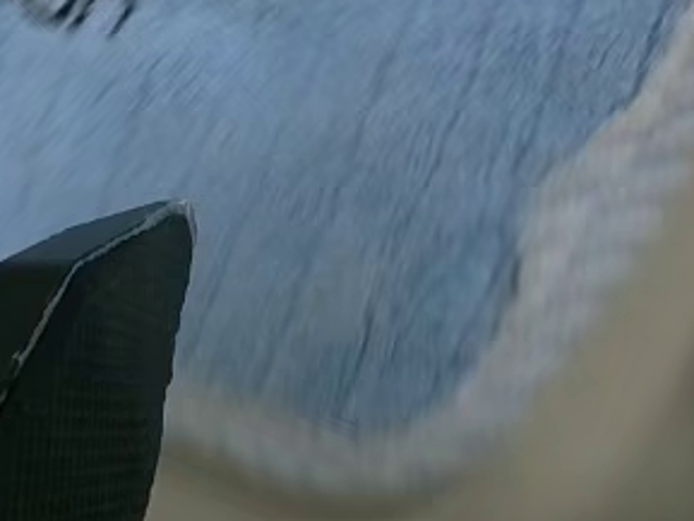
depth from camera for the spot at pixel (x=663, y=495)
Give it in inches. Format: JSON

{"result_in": 4.1}

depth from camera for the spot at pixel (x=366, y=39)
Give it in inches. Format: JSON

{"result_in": 5.1}

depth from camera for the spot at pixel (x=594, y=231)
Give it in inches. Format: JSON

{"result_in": 4.4}

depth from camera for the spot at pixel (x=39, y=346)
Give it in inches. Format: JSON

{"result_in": 2.8}

